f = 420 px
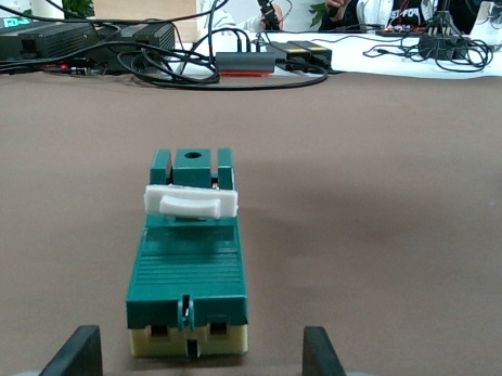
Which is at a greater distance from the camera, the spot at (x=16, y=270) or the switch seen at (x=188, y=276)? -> spot at (x=16, y=270)
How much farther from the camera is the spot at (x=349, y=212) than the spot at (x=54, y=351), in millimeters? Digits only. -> 106
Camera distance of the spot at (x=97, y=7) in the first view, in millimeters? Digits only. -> 1029
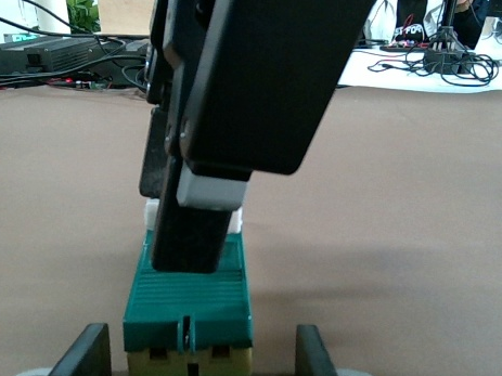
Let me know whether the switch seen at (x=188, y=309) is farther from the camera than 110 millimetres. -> yes
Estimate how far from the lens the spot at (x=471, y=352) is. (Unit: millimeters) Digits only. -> 164
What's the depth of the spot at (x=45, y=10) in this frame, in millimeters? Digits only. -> 861
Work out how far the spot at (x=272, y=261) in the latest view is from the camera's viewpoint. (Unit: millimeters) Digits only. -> 220
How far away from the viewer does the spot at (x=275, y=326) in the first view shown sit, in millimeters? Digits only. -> 174
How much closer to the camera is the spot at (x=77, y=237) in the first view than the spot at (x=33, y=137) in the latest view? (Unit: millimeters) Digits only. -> 180
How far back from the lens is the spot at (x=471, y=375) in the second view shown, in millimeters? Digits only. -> 154
